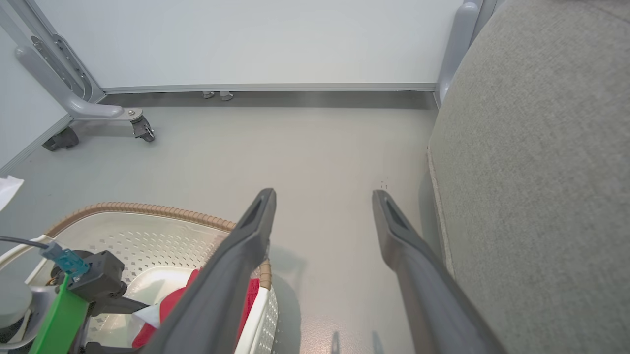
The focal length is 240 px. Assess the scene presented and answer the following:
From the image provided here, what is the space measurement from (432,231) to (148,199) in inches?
21.75

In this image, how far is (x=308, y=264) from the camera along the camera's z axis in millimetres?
375

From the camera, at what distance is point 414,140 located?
0.53m

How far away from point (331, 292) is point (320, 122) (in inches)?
15.75

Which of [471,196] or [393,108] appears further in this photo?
[393,108]

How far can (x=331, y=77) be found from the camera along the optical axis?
0.57 m

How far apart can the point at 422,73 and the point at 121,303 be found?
64.5 centimetres

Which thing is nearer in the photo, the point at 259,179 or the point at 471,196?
the point at 471,196

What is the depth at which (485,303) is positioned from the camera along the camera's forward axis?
0.17 m

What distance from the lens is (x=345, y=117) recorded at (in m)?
0.61

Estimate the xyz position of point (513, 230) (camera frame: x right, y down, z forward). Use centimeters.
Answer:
(12.5, 3.4, 14.8)

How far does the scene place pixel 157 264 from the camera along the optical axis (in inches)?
14.54

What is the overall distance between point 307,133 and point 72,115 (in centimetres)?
61.0

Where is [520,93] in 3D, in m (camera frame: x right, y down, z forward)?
(0.143, -0.058, 0.163)

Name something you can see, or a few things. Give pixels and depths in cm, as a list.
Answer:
- seat (541, 172): 13.3 cm

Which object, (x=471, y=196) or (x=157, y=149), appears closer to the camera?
(x=471, y=196)

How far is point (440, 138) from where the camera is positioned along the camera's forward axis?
0.984 feet

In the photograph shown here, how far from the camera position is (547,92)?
14.3 centimetres
